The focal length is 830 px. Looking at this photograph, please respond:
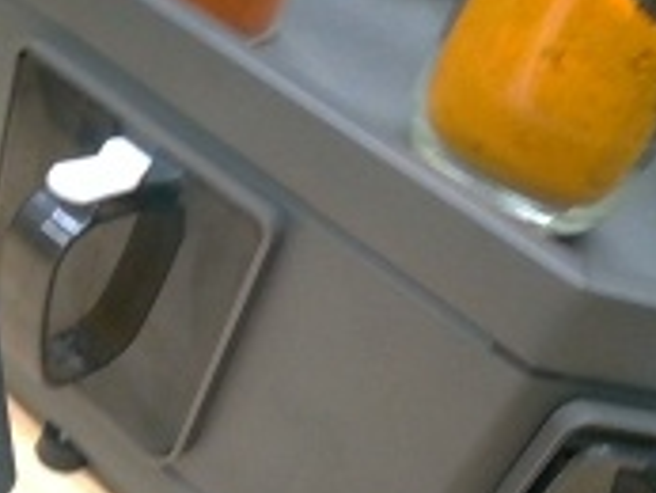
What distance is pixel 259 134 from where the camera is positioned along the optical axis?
0.143 m

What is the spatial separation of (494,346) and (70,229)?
0.075 metres

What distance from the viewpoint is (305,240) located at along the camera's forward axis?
0.472 feet

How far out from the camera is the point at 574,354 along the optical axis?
12.4cm

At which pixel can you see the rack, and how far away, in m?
[365,384], 0.145 m

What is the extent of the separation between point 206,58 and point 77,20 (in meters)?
0.033

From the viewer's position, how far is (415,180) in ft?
0.422

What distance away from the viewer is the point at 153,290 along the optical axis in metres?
0.166

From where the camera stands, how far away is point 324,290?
0.144 m

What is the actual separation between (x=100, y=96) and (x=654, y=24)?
0.332 feet

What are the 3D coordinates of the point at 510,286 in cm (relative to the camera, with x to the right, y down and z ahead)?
(2.7, 0.6, 12.3)

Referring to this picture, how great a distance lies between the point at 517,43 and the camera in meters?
0.152

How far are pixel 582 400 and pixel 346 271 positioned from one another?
0.043 meters

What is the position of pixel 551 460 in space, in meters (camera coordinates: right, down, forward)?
(0.036, 0.035, 0.132)

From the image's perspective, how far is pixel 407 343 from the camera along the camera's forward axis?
0.137 m
